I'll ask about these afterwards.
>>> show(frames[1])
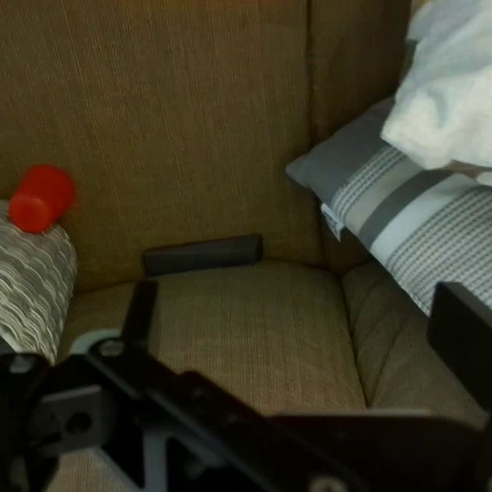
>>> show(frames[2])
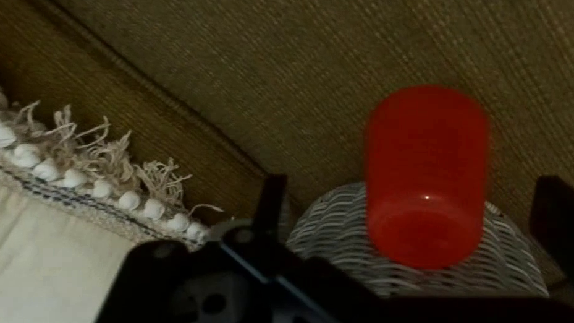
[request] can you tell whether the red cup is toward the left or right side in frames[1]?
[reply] Left.
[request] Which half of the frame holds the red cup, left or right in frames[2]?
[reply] Right.
